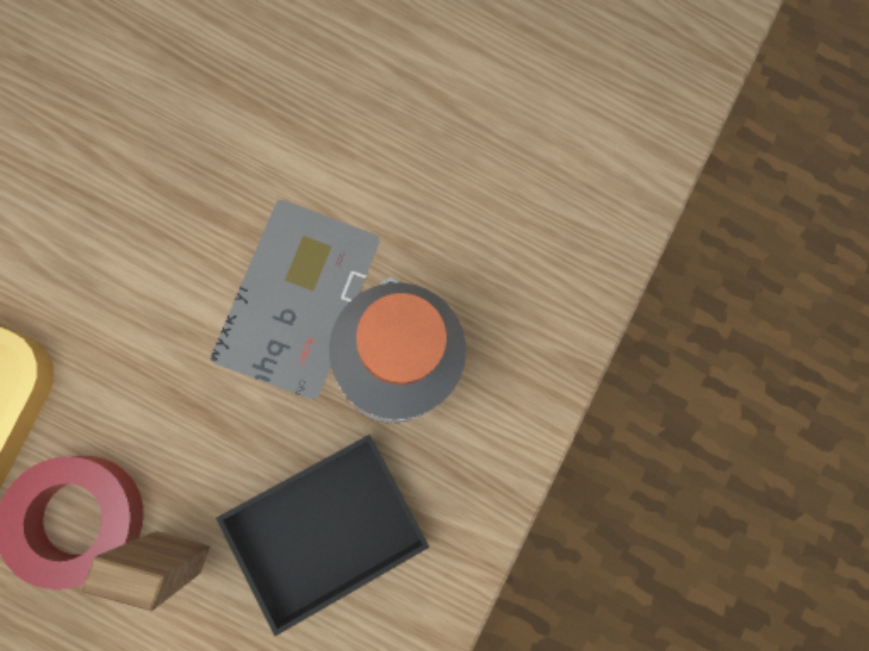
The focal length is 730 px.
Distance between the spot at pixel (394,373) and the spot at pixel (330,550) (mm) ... 129 mm
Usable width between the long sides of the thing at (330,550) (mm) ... 51 mm
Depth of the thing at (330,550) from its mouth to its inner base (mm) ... 17 mm
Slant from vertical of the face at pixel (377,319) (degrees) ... 90 degrees
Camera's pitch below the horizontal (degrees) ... 80 degrees
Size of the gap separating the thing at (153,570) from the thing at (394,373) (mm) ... 89 mm
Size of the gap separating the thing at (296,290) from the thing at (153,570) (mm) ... 77 mm
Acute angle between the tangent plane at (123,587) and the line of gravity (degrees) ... 90 degrees
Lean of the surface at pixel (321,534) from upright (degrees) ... 90 degrees
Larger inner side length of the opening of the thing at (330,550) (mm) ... 70 mm
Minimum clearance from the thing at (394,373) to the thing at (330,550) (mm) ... 7 mm
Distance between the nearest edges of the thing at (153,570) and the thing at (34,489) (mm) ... 7 mm
